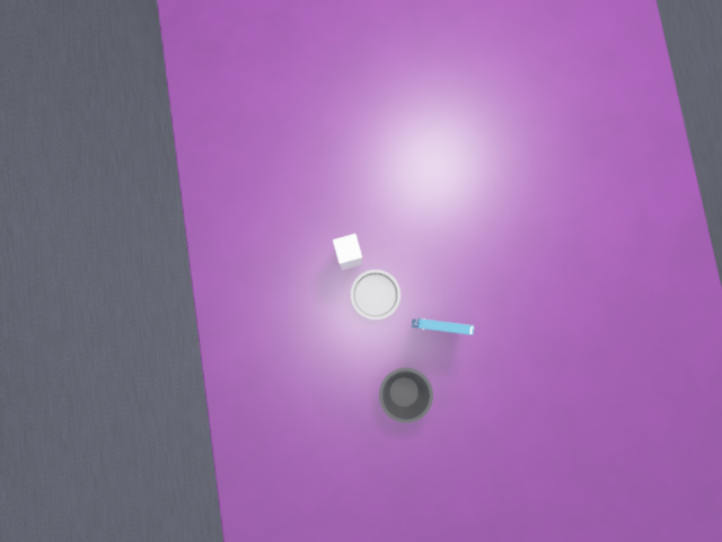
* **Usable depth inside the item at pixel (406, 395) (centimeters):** 3
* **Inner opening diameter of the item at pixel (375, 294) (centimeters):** 6
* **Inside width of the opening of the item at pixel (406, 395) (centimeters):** 6
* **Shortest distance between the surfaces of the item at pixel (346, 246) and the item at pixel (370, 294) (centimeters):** 1
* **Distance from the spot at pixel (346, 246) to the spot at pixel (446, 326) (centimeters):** 15
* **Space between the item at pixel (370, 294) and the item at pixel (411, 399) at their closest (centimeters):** 7
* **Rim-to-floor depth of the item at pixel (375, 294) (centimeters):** 1
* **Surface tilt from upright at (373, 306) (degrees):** 90
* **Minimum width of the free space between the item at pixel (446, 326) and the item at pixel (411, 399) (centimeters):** 5
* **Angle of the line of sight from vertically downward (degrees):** 6
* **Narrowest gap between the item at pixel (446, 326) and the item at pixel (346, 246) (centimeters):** 10
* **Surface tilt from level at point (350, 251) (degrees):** 0
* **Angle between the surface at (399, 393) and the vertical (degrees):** 90
